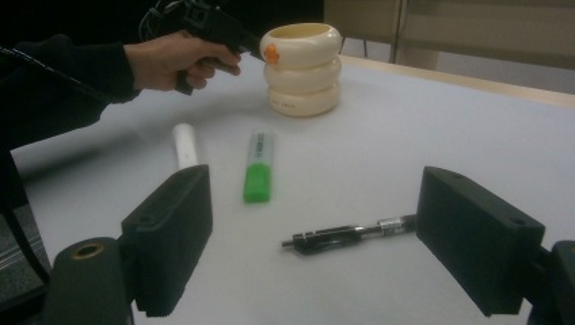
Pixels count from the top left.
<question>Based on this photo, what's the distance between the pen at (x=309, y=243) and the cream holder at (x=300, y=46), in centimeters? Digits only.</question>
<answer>22.6</answer>
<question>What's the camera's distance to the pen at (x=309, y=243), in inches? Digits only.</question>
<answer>8.5</answer>
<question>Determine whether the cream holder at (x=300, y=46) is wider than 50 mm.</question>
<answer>yes</answer>
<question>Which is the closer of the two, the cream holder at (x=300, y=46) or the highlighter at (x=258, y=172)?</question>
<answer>highlighter</answer>
